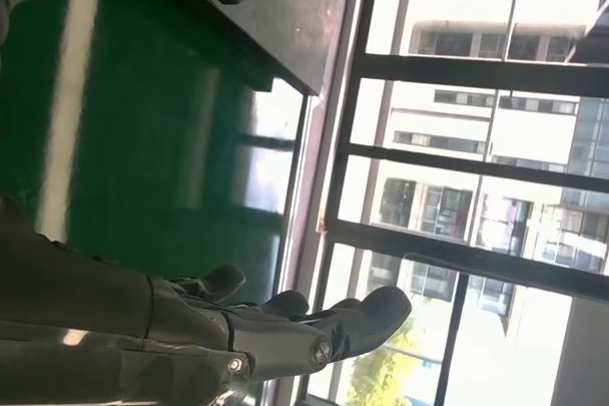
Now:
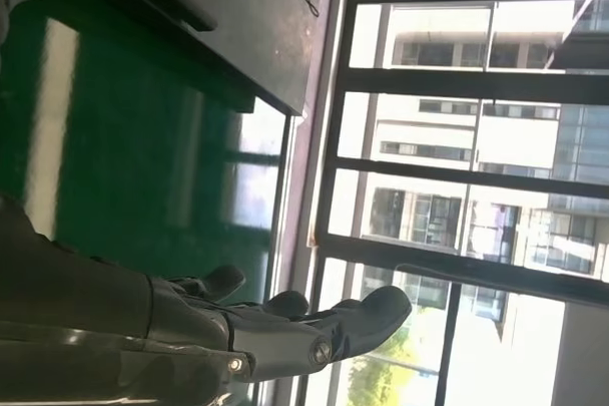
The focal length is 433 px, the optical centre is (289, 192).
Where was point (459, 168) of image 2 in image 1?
[472, 159]
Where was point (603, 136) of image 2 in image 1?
out of view
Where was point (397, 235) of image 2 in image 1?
[406, 224]
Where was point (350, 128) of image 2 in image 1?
[363, 115]
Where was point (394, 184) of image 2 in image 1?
[405, 174]
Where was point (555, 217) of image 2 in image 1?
[567, 213]
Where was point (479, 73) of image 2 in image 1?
[497, 64]
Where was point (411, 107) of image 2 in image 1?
[426, 97]
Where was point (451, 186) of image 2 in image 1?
[463, 178]
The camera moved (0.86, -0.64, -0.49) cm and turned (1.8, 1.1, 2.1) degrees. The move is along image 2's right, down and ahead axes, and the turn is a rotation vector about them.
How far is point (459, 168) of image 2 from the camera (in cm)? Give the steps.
Match in image 1: (472, 159)
Lens distortion: small
Without the rotation = (472, 159) rotated by (-1.8, -1.1, -2.1) degrees = (461, 166)
Parallax in x = 461 - 459 = 2 px, too small to triangulate
Depth ≈ 247.1 cm
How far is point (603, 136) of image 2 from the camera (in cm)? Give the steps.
Match in image 1: out of view, so can't triangulate
Depth ≈ 219.5 cm
